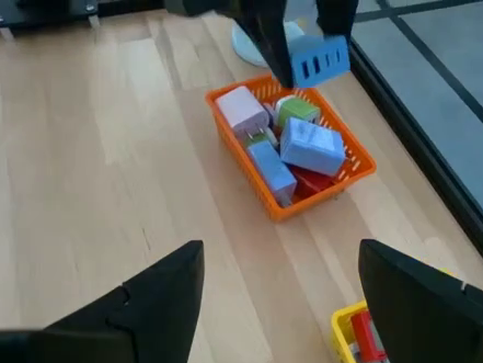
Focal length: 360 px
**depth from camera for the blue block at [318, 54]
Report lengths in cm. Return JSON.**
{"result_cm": 26.6}

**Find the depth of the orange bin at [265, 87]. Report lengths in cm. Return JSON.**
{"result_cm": 39.6}

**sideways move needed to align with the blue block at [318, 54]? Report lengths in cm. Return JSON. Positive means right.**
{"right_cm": 3.8}

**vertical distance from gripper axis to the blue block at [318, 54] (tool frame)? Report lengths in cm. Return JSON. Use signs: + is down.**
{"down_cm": -6.1}

